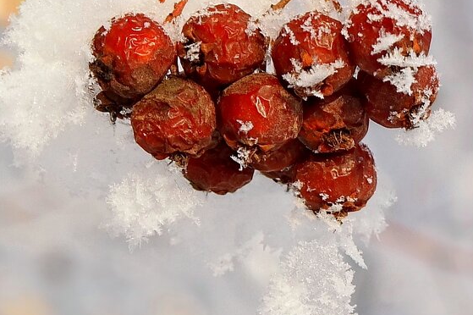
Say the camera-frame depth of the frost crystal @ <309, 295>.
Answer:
9.0 centimeters
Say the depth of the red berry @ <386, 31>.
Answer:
7.2 centimeters
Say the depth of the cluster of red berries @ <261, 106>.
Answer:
7.2 centimeters
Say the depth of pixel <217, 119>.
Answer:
7.6 centimeters
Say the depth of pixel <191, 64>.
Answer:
7.7 centimeters
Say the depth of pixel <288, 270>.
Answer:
9.2 centimeters
